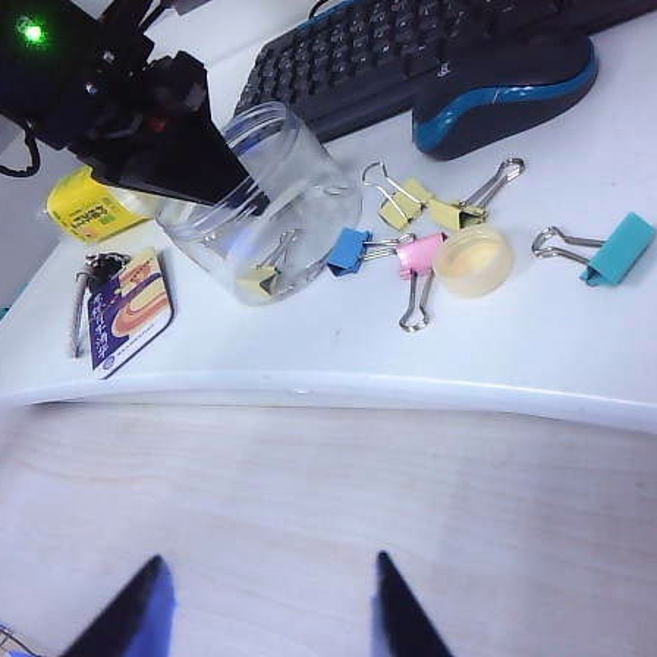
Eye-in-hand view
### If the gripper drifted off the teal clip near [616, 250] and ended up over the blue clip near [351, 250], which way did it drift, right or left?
Left

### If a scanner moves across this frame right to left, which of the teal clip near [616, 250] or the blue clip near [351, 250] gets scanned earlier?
The teal clip

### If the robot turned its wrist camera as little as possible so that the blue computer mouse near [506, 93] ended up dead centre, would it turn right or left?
Right

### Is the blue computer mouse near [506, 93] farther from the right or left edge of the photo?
Left

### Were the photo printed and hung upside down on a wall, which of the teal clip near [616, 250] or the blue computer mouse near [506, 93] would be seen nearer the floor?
The blue computer mouse

